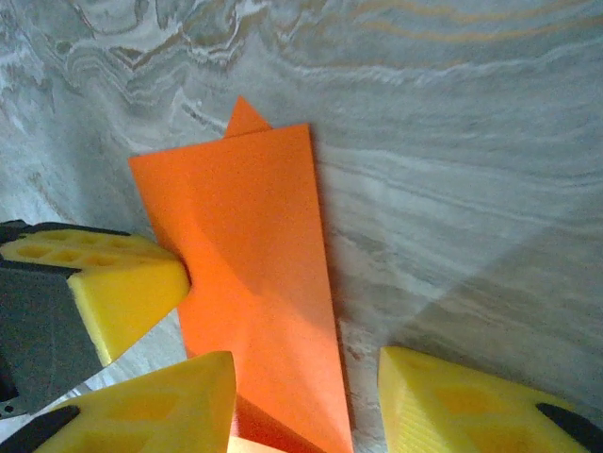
As seen by the hand camera, should the hand move up or down to line up on the narrow bright orange paper plane at (x=231, y=203)?
=> Up
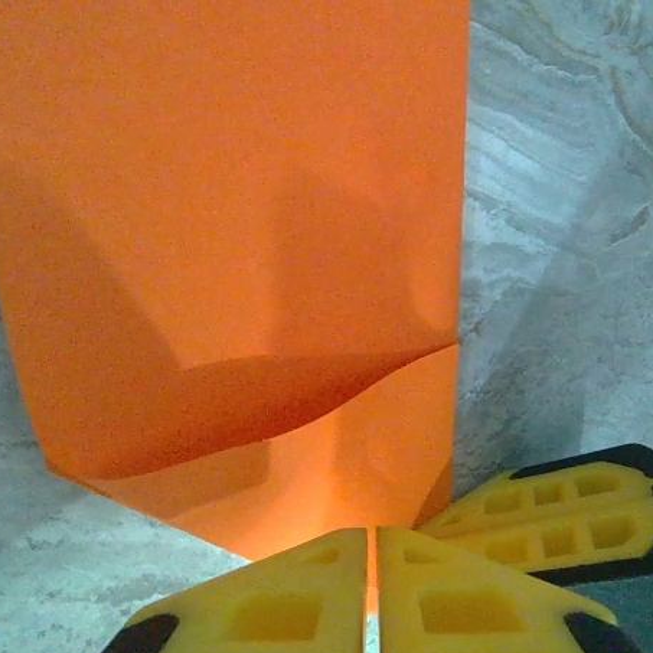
As seen by the hand camera, should the hand move up or down to line up on the orange sheet at (x=218, y=183)?
=> Up
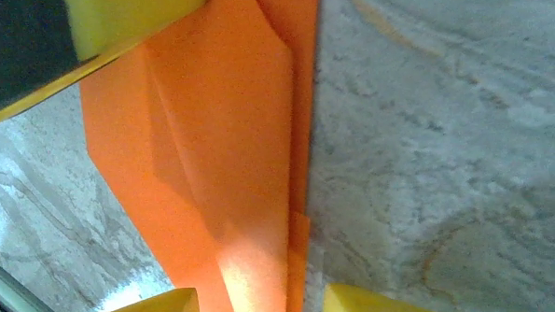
As seen by the hand camera, should the hand move up or down to line up on the paper at (x=197, y=119)?
=> Up
